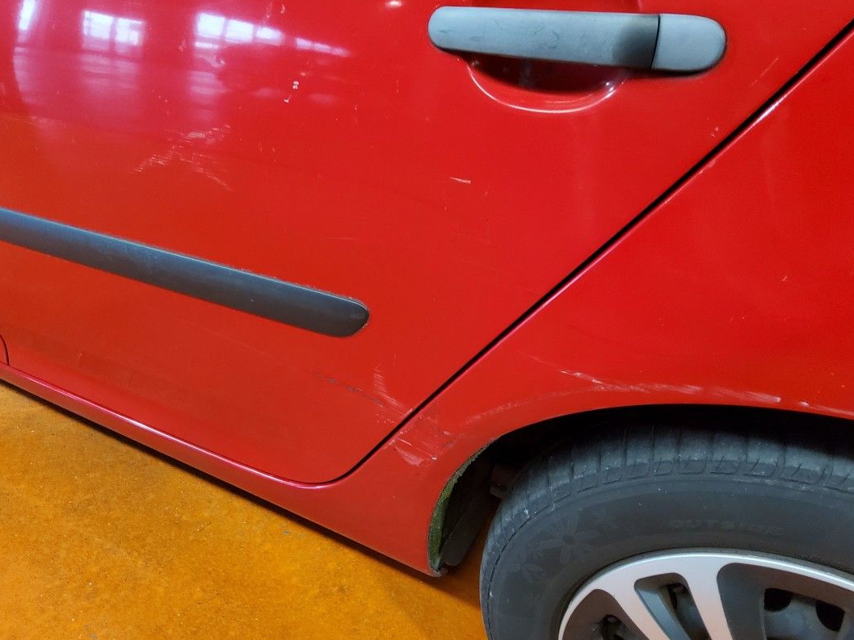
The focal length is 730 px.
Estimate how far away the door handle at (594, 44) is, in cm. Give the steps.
Edges: (427, 34), (725, 46)
Real span ≈ 20.4 cm
Span in the image = √((725 − 427)² + (46 − 34)²) = 298 px
Distance from the camera = focal length × real span ÷ span in the image = 730 × 20.4 ÷ 298 = 50.0 cm
